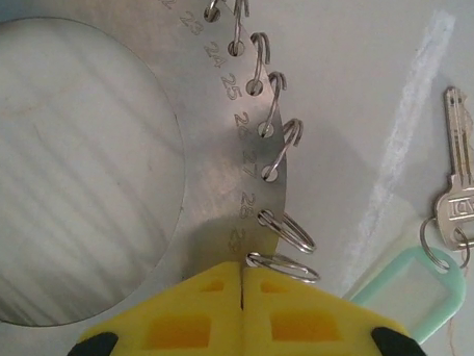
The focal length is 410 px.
What vertical direction in the picture is the silver key seen at (469, 189) from the pale mint plastic tag seen at (407, 286), up or down?

up

Would moving right or moving left take the gripper toward the pale mint plastic tag seen at (407, 286)?

right

Would the gripper's fingertips be short of the silver key seen at (469, 189) after a 6cm push forward? True or false?

false

What direction should the gripper shift laterally to get closer to the silver key seen at (469, 189)?

right

Can you tell me whether moving the gripper 5cm forward would bring its fingertips beyond the pale mint plastic tag seen at (407, 286)? True or false?

true

